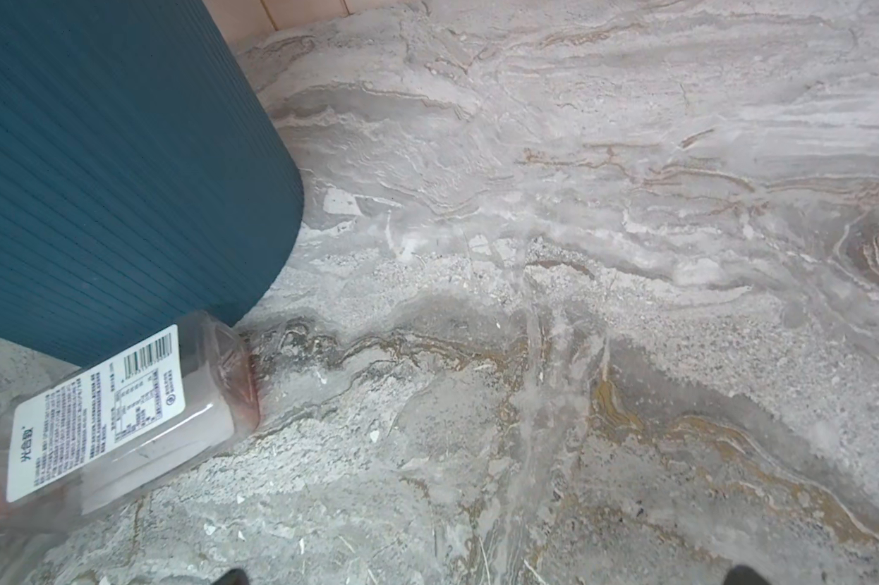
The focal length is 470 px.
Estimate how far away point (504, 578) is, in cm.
20.8
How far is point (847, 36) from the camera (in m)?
0.306
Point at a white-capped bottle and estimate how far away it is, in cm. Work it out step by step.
Location: (135, 419)
Edge pixels: (57, 384), (119, 503)
Size in pixels = √((119 - 57)² + (503 - 384)²) = 134 px
True size ≈ 6.8 cm
Distance from the camera = focal length × true size / size in pixels = 470 × 6.8 / 134 = 23.9 cm
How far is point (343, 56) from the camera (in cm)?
40.8
